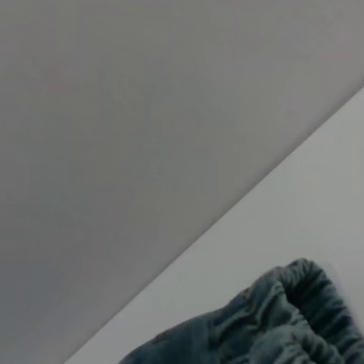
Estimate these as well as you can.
* **range to the spot at x=290, y=42:** 328 millimeters.
* **estimated depth of the spot at x=178, y=69:** 322 millimeters.
* **the spot at x=336, y=148 distance from lens:** 329 millimeters.
* **distance the spot at x=336, y=148 to the spot at x=356, y=17:** 68 millimeters.
* **depth at the spot at x=356, y=17:** 329 millimeters.
